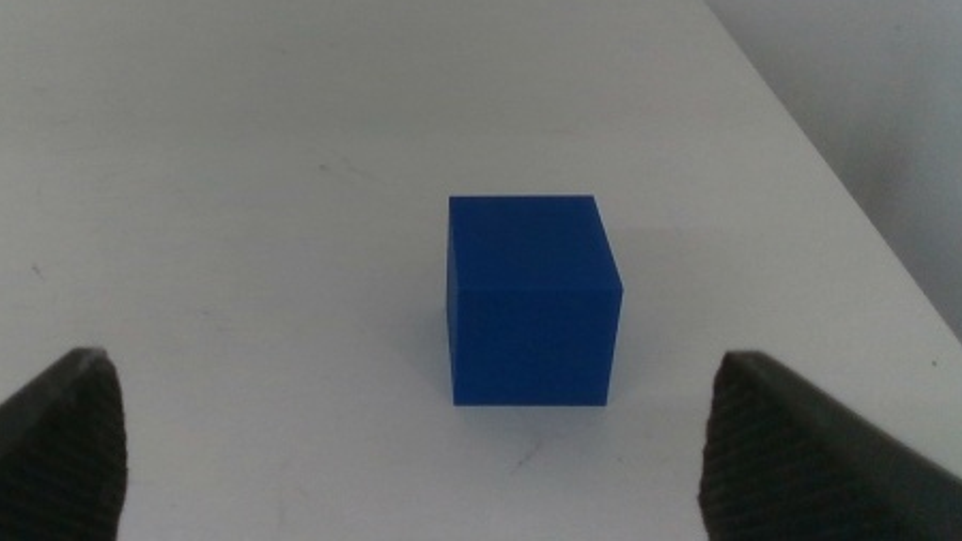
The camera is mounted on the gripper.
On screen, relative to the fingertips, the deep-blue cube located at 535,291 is higher.
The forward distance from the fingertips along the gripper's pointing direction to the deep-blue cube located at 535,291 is 162 millimeters.
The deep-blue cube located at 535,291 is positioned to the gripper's right.
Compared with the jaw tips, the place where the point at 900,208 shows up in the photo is higher.
